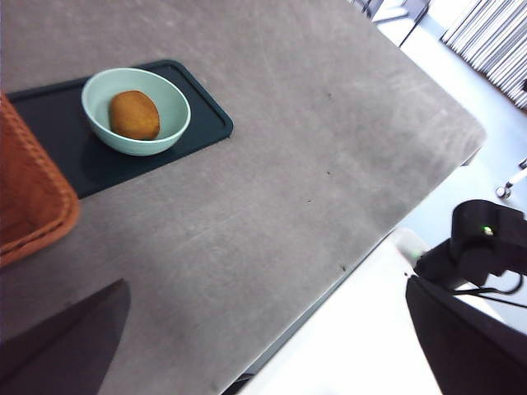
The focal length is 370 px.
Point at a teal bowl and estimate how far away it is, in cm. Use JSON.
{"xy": [141, 147], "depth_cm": 44.0}
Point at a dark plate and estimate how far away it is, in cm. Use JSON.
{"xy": [199, 123], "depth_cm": 53.5}
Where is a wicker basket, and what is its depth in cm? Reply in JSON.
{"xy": [25, 189], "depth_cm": 36.3}
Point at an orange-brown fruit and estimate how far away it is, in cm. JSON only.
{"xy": [133, 113], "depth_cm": 44.6}
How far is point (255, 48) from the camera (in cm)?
69.8
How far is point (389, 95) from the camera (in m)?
0.788
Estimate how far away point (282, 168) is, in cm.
55.2
